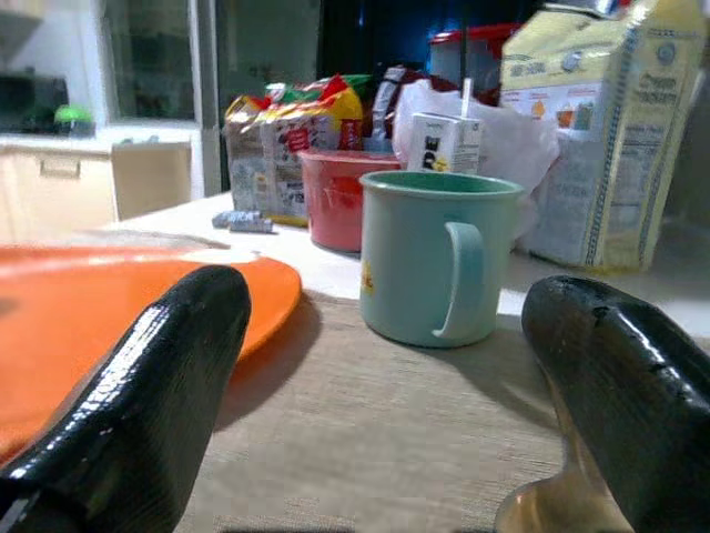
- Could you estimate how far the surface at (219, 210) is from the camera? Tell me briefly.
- It's roughly 56.7 centimetres from the lens.
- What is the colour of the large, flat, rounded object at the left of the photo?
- The large, flat, rounded object is orange.
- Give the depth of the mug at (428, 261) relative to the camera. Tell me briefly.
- Depth: 21.0 centimetres.
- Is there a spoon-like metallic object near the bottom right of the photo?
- Yes, there is.
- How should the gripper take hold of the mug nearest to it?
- The gripper should close gently around the mug's sides and keep it upright in case it contains liquid.
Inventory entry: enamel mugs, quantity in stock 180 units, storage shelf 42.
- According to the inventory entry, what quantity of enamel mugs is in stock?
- The quantity of enamel mugs in stock is 180 units.
